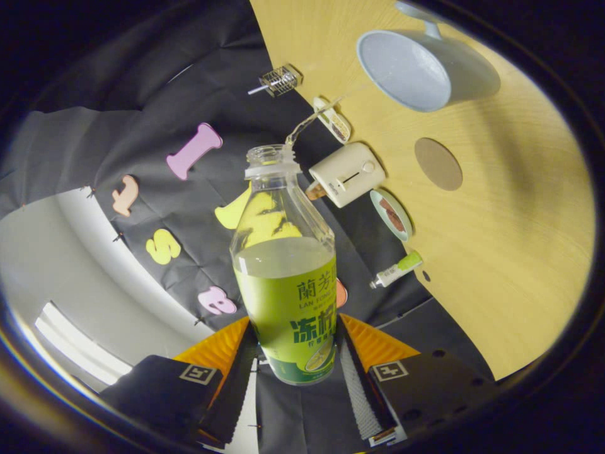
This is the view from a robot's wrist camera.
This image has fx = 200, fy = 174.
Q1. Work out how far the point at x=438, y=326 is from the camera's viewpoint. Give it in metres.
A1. 0.757

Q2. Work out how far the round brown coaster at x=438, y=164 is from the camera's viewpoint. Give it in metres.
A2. 0.301

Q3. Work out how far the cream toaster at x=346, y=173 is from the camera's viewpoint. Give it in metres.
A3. 0.480

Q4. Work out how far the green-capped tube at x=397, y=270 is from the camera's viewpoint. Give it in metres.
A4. 0.667

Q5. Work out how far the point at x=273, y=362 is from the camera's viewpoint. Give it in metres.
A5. 0.113

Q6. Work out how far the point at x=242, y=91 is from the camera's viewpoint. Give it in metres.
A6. 0.619

